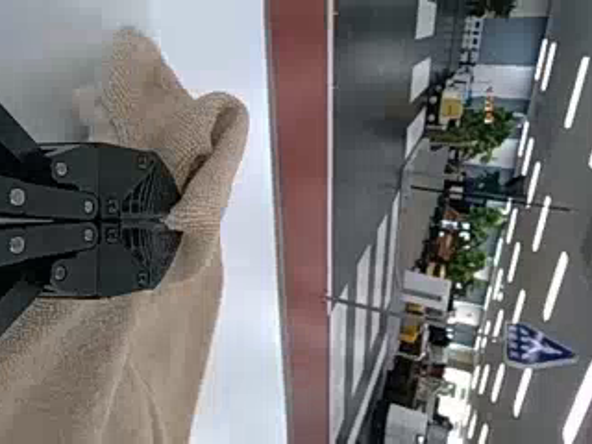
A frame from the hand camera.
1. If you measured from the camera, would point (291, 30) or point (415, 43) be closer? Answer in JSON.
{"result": "point (291, 30)"}
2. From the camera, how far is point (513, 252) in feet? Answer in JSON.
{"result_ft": 37.3}
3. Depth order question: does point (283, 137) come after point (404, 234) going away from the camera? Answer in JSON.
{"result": false}
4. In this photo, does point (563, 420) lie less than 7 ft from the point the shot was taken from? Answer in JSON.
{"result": false}
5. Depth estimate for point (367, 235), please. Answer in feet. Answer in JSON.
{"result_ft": 16.4}
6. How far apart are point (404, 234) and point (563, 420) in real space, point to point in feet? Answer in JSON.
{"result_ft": 12.8}
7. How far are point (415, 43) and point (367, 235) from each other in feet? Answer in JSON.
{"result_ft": 10.7}
